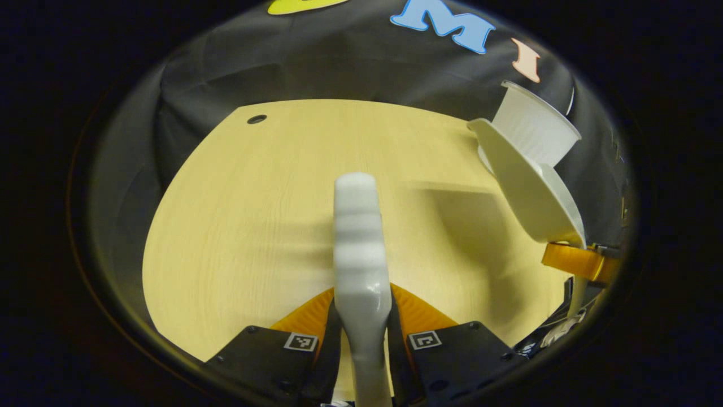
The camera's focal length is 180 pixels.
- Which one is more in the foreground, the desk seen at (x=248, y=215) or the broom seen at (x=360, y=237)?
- The broom
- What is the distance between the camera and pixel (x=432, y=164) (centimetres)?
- 36 centimetres
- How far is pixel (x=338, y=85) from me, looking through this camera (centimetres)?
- 44 centimetres
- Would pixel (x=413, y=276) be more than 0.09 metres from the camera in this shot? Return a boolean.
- True
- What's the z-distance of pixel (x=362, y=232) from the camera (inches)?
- 5 inches
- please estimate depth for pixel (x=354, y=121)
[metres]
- 0.41 metres
